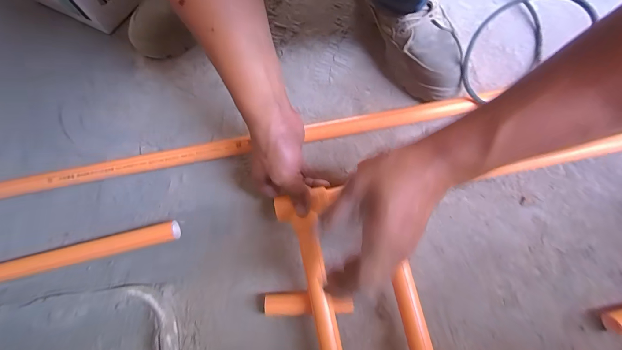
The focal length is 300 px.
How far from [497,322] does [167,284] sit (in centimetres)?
42.4

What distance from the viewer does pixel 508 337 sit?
365 millimetres

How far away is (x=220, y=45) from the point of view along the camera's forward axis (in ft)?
0.957

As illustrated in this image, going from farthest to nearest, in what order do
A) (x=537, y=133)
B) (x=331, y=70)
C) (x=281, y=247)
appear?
(x=331, y=70) → (x=281, y=247) → (x=537, y=133)

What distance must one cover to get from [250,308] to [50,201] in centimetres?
34.1

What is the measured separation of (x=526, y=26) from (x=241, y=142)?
516mm

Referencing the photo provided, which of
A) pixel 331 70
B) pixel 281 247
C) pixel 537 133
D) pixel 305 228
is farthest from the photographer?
pixel 331 70

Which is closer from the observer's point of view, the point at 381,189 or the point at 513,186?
the point at 381,189

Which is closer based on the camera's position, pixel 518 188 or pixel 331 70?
pixel 518 188

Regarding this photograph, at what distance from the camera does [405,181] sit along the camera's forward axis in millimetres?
242

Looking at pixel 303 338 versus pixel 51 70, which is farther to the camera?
pixel 51 70

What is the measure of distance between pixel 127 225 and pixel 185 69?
10.66 inches

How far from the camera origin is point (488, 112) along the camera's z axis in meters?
0.231

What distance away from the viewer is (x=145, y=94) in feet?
1.642

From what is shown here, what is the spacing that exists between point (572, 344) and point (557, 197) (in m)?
0.185

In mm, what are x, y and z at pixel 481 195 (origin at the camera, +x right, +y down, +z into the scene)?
(239, 29, 423)

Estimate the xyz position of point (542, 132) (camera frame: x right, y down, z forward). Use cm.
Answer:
(16.6, -3.0, 21.6)

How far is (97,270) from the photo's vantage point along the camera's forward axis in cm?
40.3

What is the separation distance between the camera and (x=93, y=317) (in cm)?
37.6

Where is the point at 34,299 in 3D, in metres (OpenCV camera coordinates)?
(-0.348, 0.157, 0.378)

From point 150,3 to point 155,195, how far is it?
31.6 centimetres

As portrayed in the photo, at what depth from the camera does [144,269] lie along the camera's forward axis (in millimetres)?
408

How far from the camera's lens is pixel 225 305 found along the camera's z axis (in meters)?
0.389
